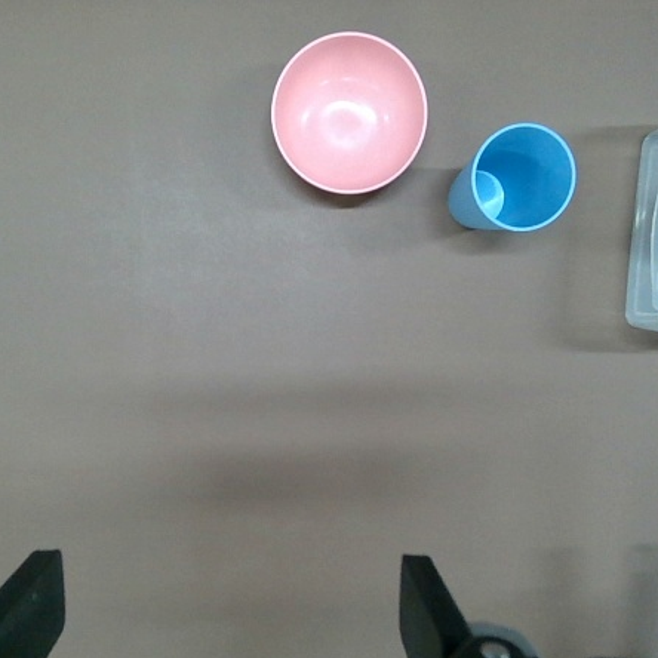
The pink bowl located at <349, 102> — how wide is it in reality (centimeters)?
13.3 cm
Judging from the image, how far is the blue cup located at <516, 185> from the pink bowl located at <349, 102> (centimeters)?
17.2 cm
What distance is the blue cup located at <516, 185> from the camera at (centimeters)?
52.6 cm
